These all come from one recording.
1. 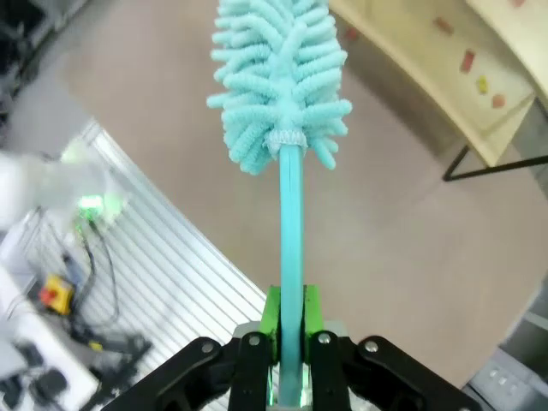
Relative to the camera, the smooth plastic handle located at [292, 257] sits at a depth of 12.2 centimetres.
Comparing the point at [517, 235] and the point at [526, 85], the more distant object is the point at [517, 235].
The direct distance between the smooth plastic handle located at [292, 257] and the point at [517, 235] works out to 68.2 centimetres.
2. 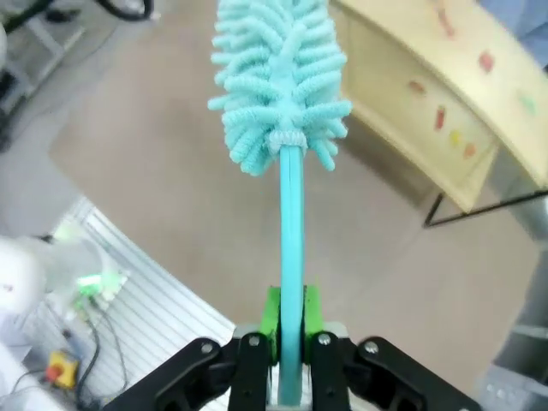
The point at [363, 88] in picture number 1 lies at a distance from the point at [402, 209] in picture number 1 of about 24.2 centimetres.
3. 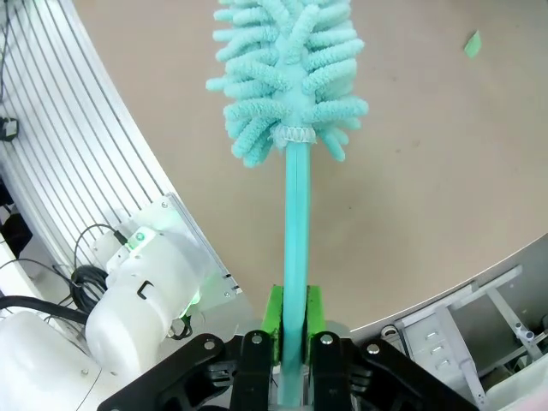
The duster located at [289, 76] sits 11.4 centimetres from the camera.
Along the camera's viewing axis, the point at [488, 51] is 27.6 centimetres out.
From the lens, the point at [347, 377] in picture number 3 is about 8.4 centimetres away.
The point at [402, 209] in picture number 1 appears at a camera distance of 54.5 centimetres.
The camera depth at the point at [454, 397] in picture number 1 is 6.9 centimetres.
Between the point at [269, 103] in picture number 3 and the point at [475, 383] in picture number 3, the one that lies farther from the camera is the point at [475, 383] in picture number 3.
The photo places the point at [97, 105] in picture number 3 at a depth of 48.2 centimetres.
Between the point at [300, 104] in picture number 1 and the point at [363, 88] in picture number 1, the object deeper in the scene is the point at [363, 88] in picture number 1.
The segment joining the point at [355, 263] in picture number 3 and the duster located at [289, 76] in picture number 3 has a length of 32.2 centimetres.
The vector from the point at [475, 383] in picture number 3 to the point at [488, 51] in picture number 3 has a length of 127.8 centimetres.
